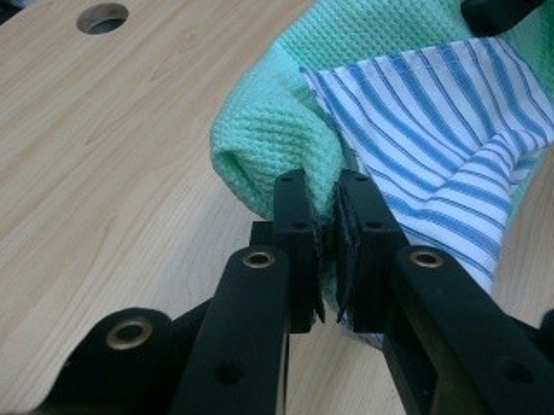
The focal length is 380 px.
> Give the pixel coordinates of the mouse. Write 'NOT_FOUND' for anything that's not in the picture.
NOT_FOUND
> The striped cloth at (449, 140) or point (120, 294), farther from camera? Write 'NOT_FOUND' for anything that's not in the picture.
point (120, 294)
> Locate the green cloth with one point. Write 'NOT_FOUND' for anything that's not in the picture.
(274, 140)
